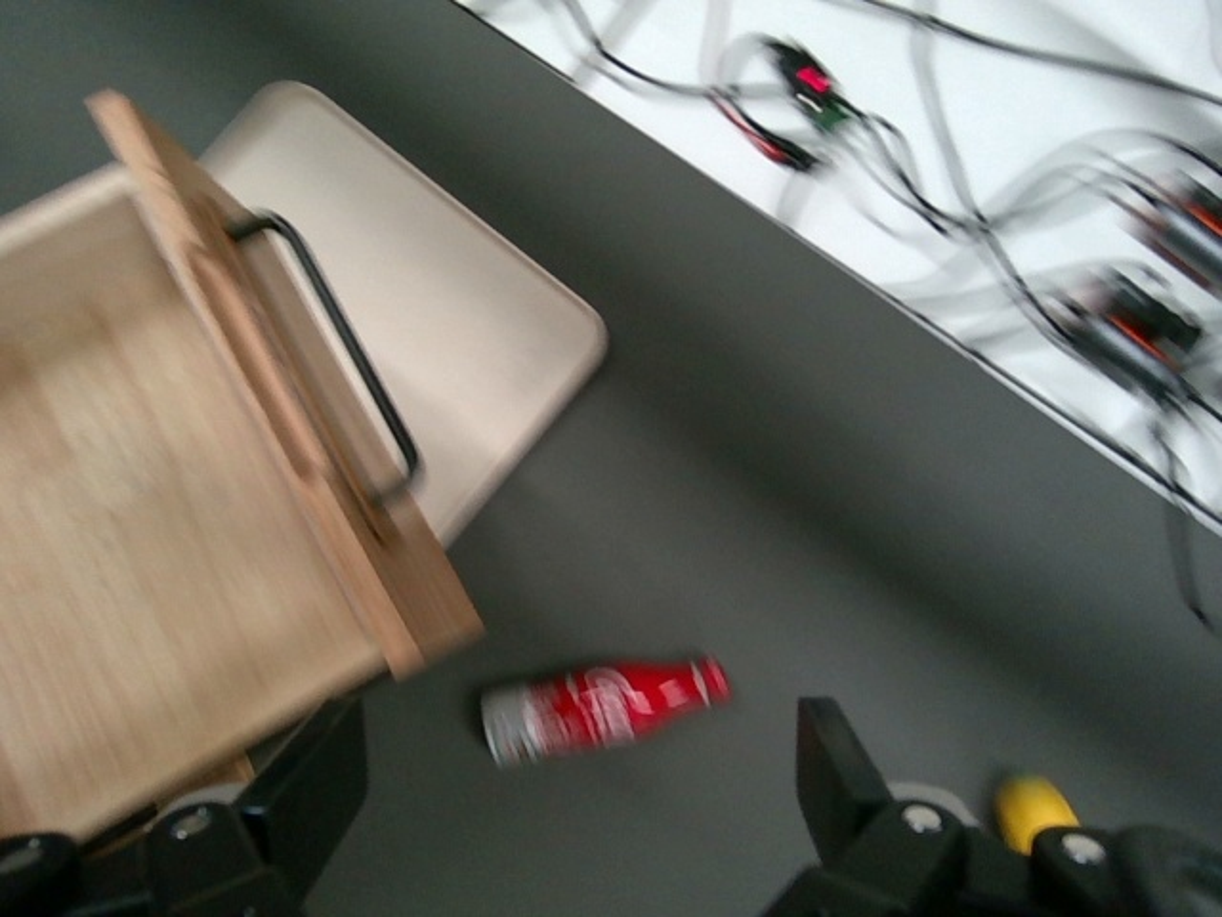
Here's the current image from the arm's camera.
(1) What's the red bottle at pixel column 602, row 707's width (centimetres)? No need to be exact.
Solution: Roughly 6 cm.
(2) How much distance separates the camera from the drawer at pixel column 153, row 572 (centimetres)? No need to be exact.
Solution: About 38 cm.
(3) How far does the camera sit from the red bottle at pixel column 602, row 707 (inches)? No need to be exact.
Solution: Estimated at 23 in.
